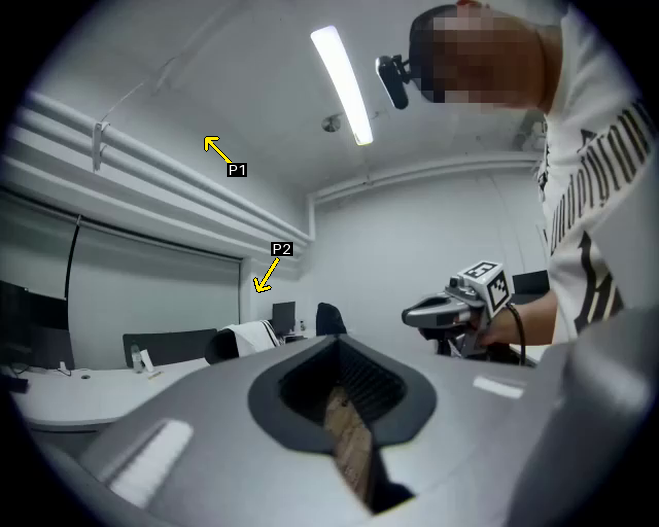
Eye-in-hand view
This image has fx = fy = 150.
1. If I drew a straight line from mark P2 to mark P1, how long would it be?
1.85 m
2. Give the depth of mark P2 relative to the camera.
1.81 m
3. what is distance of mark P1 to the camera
1.11 m
